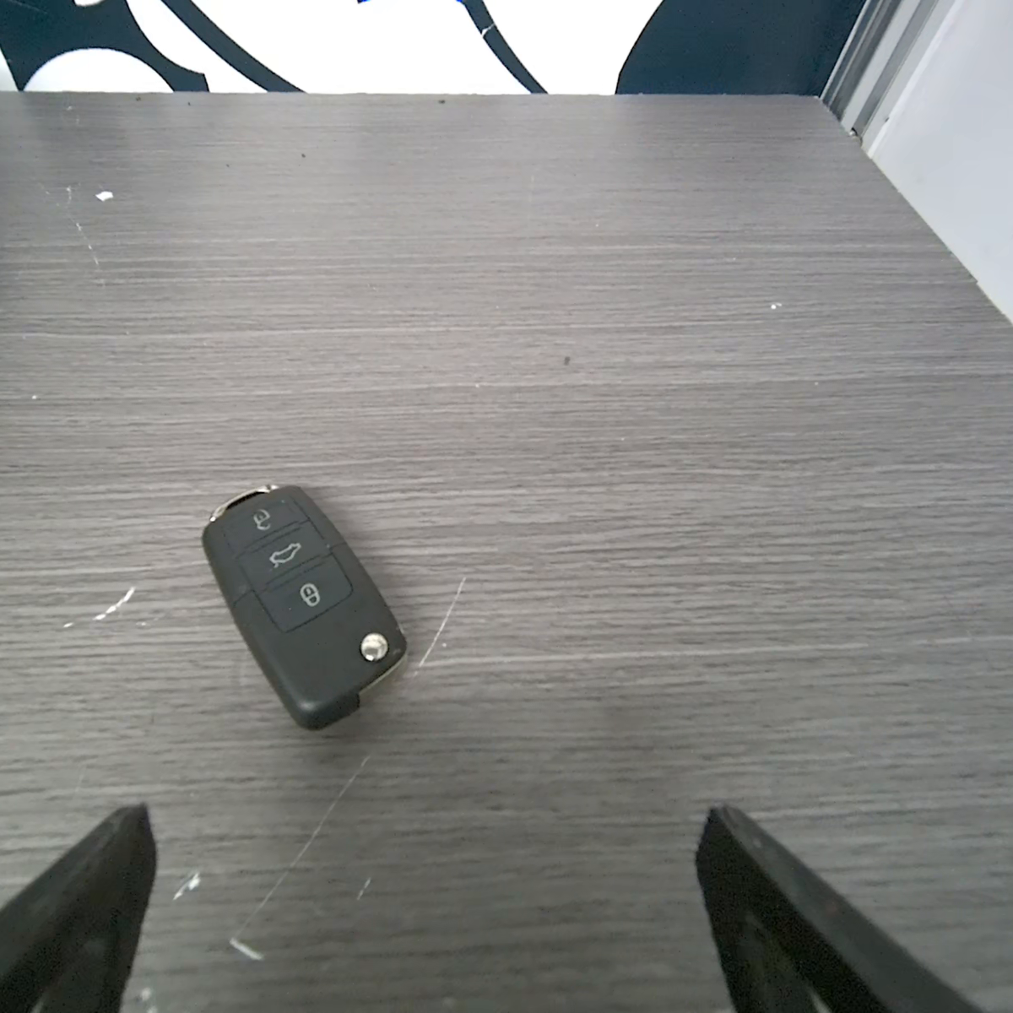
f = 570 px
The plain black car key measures 0.034 m across.
